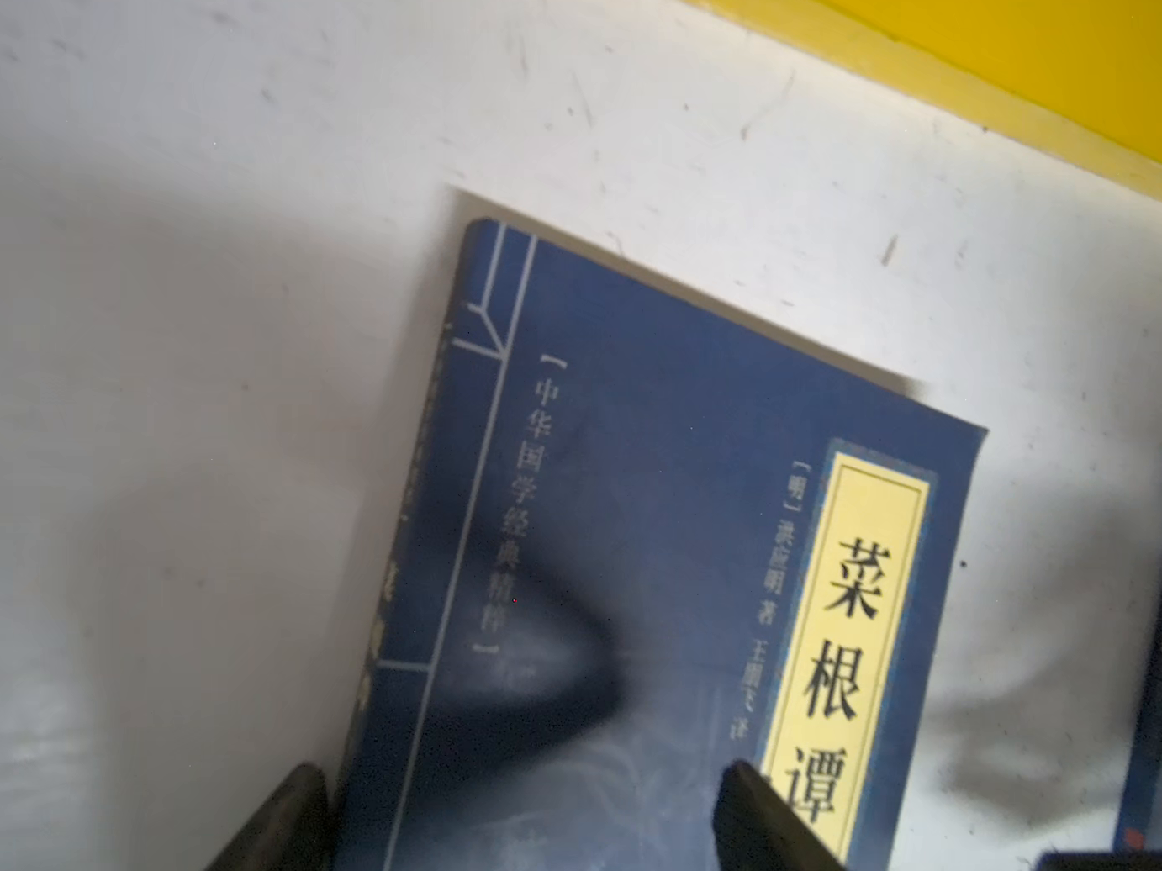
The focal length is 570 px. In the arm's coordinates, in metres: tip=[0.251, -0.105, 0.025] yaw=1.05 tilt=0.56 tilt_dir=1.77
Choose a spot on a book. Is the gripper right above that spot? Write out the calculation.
Book: pixel (635, 515)
Going straight down, the gripper lands at: (502, 775)
Gap right in the picture ≈ 0.026 m
Gap up in the picture ≈ 0.041 m
Picture right, in the arm's axes = (cos(yaw), sin(yaw)) = (cos(1.05), sin(1.05)) = (0.498, 0.867)
Picture up, in the arm's axes = (-sin(yaw), cos(yaw)) = (-0.867, 0.498)
Move = gap right * picture right + gap up * picture up = 0.026 * (0.498, 0.867) + 0.041 * (-0.867, 0.498) = (-0.023, 0.043) m
Target = tip + move = (0.251, -0.105) + (-0.023, 0.043) = (0.228, -0.062) m
Length of the move = sqrt((-0.023)^2 + 0.043^2) = 0.049 m
Lined up (within 0.02 m)? 0.049 >= 0.02, so no
